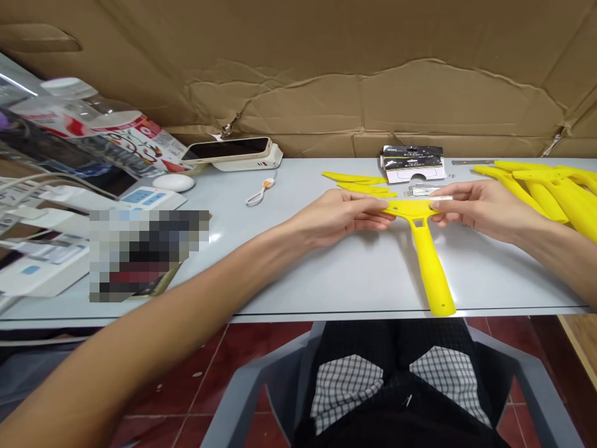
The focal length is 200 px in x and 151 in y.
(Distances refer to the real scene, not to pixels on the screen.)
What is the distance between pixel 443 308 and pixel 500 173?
0.324 metres

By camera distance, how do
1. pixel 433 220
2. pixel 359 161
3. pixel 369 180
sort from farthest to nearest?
1. pixel 359 161
2. pixel 369 180
3. pixel 433 220

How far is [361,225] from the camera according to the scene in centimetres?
26.2

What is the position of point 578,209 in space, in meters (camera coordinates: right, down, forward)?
(0.389, -0.029, 0.153)

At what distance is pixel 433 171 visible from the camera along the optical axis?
0.302 meters

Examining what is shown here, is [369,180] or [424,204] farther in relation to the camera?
[369,180]

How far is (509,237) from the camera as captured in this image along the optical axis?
15.0 centimetres

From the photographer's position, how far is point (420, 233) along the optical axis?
0.687ft

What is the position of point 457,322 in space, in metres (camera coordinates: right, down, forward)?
(0.336, 0.304, 0.356)

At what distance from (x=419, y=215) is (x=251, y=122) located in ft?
1.317

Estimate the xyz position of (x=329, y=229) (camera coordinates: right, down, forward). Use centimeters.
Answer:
(3.3, 0.8, 23.2)

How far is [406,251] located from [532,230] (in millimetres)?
153

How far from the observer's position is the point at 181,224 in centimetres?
38.5

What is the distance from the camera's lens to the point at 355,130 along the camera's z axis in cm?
37.7

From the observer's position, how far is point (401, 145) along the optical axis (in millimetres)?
359

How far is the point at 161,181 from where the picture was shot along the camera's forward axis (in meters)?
0.490

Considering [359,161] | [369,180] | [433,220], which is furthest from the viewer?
[359,161]

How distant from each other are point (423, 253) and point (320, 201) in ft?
0.485

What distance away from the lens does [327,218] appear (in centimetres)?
22.4

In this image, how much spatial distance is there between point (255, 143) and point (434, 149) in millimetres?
371

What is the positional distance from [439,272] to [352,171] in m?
0.296
